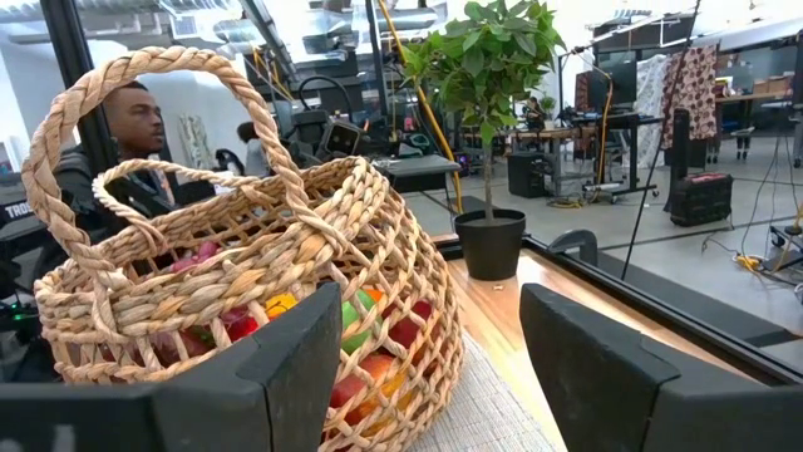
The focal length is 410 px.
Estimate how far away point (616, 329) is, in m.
0.08
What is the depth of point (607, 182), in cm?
476.8
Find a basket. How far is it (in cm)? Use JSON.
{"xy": [310, 226], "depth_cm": 23.8}
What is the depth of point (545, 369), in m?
0.09
